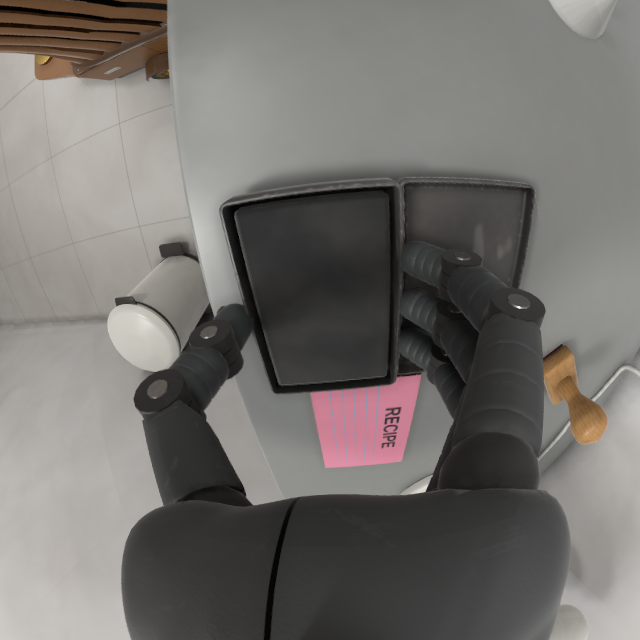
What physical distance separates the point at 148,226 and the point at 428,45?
42.14 inches

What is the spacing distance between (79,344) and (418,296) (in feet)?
4.54

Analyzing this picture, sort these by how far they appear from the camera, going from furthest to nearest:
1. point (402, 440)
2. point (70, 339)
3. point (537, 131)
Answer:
point (70, 339)
point (402, 440)
point (537, 131)

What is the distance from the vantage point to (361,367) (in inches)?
6.08

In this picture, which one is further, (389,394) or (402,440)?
(402,440)

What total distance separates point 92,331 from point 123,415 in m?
0.63

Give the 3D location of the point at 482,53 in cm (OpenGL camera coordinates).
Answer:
(7.4, 12.1, -7.6)

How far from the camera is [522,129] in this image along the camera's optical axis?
95 mm

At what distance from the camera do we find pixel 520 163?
106 millimetres

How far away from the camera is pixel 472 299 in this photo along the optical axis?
3.19 inches

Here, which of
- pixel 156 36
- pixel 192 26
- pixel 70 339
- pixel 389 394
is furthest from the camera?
pixel 70 339

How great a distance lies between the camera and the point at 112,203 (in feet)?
2.69

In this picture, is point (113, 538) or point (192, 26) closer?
point (192, 26)

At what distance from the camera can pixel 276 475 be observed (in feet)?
0.92

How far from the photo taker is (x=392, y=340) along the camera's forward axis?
0.15 m

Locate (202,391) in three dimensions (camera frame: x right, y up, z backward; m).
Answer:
(-0.042, -0.026, -0.096)

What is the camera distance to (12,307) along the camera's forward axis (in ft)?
3.56

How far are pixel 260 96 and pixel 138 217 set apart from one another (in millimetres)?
1032

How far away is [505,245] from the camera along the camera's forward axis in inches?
4.89

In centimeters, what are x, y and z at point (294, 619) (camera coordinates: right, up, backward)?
(-0.3, -2.9, -1.7)

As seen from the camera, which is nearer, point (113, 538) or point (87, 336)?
point (113, 538)

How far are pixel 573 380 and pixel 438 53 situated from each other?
24.1 centimetres

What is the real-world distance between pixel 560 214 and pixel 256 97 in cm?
17.0
